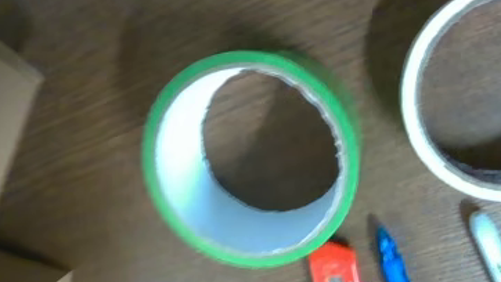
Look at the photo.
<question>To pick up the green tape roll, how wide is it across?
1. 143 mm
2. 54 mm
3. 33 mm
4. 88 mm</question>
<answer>4</answer>
